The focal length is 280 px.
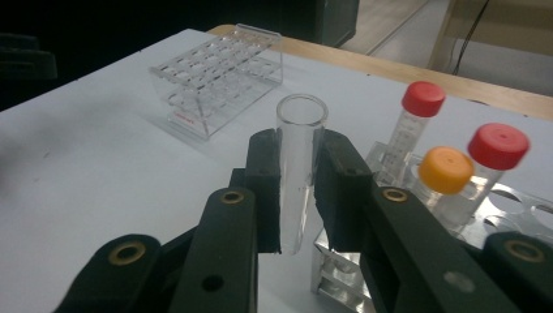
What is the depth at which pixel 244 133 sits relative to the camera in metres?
0.346

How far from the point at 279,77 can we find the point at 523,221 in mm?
335

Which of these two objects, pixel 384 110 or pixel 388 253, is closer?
pixel 388 253

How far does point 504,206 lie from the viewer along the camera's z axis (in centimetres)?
17.9

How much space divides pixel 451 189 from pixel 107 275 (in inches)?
5.16

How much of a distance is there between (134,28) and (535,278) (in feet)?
3.349

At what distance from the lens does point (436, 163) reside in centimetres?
12.5

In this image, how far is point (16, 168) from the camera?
319 mm

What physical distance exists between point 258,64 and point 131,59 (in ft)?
0.903

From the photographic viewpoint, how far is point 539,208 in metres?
0.171

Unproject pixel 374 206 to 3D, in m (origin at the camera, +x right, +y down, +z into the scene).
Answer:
(0.026, 0.013, 0.073)

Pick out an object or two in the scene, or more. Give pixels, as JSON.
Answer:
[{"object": "uncapped clear tube", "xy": [299, 162]}]

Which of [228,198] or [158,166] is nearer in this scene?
[228,198]

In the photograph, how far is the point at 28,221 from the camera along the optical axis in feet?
0.879

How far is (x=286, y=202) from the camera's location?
0.336 feet

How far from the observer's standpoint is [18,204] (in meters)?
0.283

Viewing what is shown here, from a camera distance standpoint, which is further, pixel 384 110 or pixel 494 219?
pixel 384 110

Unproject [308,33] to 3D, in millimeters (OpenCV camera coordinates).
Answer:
(175, -667, 1532)
